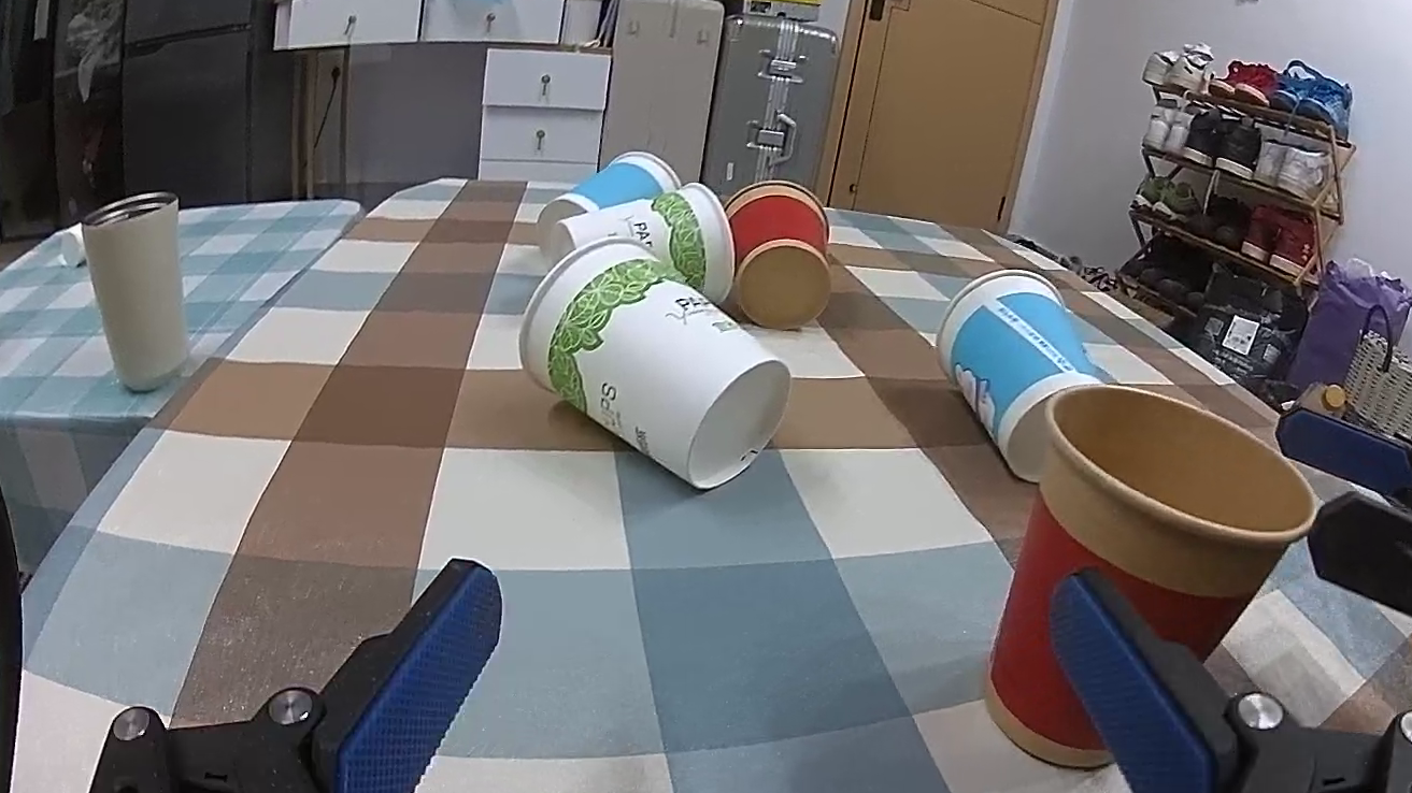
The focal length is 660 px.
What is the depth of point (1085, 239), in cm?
248.9
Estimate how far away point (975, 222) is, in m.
2.846
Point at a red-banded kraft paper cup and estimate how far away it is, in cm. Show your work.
Pixel: (782, 284)
Endpoints: (737, 258), (826, 251)
Apparent span = √((826 - 737)² + (258 - 251)²) = 89 px
Physical span ≈ 4.9 cm
Depth = focal length × physical span / apparent span = 660 × 4.9 / 89 = 36.3 cm
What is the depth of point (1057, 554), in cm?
13.1
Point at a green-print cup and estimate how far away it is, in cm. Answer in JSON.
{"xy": [681, 226], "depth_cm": 34.2}
